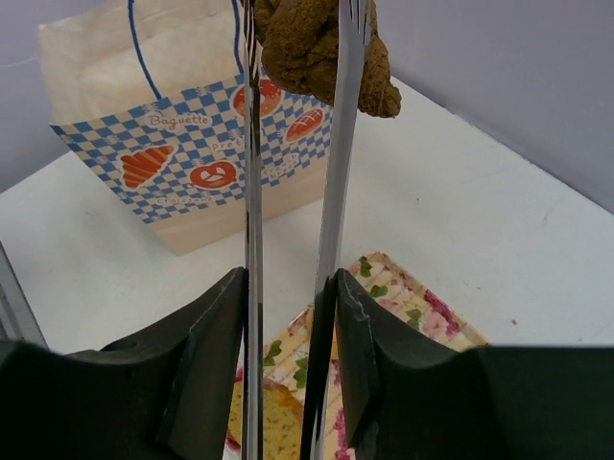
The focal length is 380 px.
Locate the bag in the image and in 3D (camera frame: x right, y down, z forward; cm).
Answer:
(193, 154), at (-11.6, -8.2, 38.0)

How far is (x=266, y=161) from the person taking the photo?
1.401ft

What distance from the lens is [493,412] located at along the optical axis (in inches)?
1.22

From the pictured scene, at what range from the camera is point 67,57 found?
0.406m

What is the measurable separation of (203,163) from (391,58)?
45.1cm

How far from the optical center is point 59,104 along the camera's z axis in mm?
334

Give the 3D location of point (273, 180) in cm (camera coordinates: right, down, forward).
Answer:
(-4.2, -6.8, 46.7)

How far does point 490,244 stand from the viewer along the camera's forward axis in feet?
1.671

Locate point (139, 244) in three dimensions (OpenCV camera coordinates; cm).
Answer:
(-25.7, 1.4, 57.2)

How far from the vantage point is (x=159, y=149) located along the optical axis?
366 mm

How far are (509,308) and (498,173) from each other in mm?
209

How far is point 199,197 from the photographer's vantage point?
44.6 centimetres

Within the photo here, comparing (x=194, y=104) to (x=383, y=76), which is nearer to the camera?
(x=383, y=76)

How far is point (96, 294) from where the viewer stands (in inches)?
21.30

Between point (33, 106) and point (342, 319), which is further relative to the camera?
point (33, 106)

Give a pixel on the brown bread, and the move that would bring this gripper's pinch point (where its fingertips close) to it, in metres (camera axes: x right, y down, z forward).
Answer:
(307, 49), offset (0.006, -0.097, 0.012)

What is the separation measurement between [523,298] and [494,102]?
0.964 ft

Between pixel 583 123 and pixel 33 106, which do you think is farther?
pixel 33 106

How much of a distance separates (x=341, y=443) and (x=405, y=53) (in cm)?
60.3
